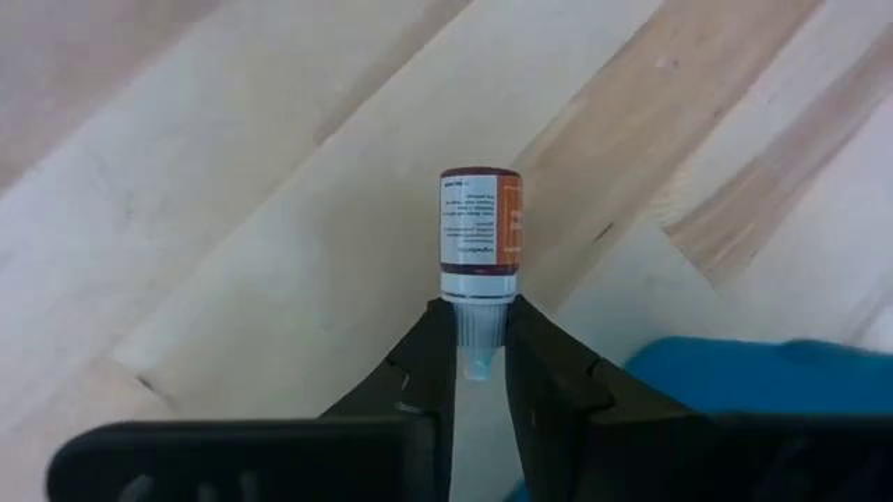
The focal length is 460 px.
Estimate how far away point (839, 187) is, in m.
0.168
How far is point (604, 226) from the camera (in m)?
0.149
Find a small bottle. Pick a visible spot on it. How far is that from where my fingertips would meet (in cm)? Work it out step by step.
Where the fingertips would meet: at (486, 327), depth ≈ 10.9 cm
Small bottle: at (479, 188), depth ≈ 9.5 cm
Forward = object depth - fingertip depth = 9.5 - 10.9 = -1.4 cm
Right of the fingertips ≈ -0.3 cm
Down from the fingertips ≈ -3.1 cm
Distance = √(forward² + right² + down²) = √((-1.4)² + (-0.3)² + (-3.1)²) = 3.4 cm
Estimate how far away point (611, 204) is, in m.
0.149
